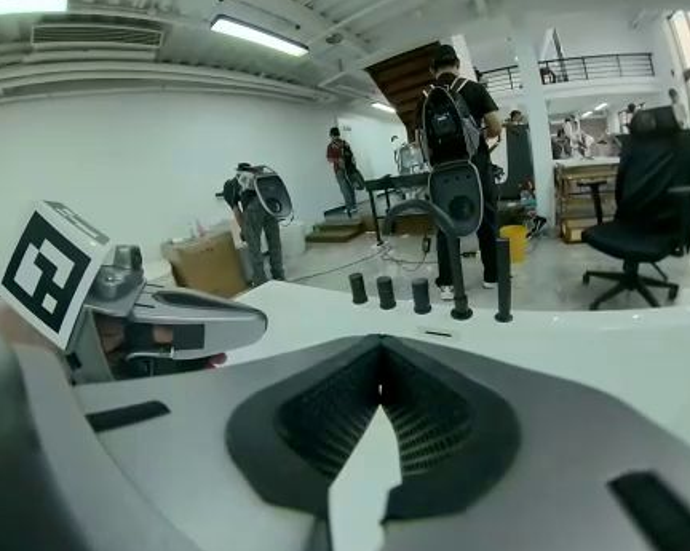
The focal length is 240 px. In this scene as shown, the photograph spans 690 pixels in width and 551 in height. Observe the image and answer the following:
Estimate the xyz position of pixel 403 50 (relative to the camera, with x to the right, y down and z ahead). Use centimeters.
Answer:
(70.9, -298.2, 227.8)

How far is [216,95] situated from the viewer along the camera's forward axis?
262.1 centimetres

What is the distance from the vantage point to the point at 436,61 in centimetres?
104.9

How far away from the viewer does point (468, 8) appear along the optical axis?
4.767ft

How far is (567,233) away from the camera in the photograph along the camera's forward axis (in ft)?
5.62

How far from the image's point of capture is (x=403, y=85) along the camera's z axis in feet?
10.36

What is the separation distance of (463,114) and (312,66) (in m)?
3.28

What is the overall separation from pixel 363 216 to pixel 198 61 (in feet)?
10.75

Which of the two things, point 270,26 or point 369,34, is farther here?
point 369,34

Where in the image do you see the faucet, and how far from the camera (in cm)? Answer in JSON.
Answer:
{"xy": [451, 233], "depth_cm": 47.1}

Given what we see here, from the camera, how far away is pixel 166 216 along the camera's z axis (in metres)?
2.56

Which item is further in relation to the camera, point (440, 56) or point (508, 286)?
point (440, 56)

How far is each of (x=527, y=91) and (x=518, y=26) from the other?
0.82 m

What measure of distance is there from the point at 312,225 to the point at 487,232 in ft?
10.90

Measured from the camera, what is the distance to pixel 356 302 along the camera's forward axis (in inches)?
28.05

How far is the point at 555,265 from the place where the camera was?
4.994ft

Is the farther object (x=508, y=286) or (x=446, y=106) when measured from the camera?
(x=446, y=106)

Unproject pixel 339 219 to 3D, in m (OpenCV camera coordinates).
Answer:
(-0.107, -0.945, 4.050)
